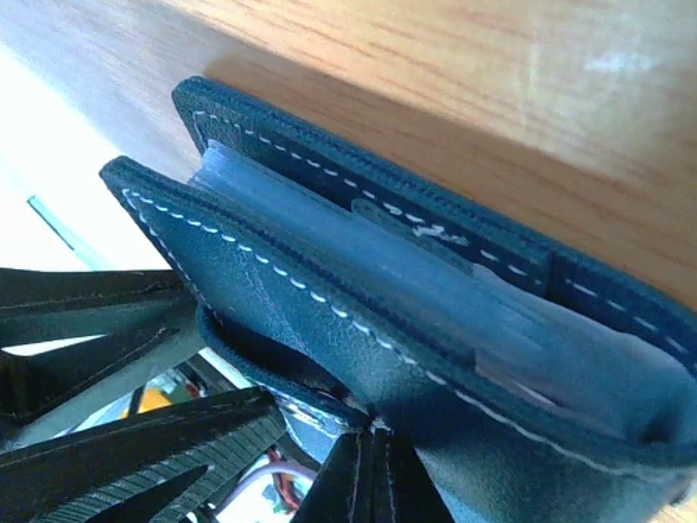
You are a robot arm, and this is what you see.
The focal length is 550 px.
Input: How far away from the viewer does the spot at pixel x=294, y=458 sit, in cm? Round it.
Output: 39 centimeters
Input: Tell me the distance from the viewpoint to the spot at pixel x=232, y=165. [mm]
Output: 73 millimeters
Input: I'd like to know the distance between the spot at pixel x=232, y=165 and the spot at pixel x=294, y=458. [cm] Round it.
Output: 35 centimeters
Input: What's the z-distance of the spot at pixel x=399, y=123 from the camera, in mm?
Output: 55 millimeters
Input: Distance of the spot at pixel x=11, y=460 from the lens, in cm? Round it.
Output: 8 centimeters
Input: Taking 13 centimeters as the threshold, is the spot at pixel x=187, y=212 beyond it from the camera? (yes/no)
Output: no
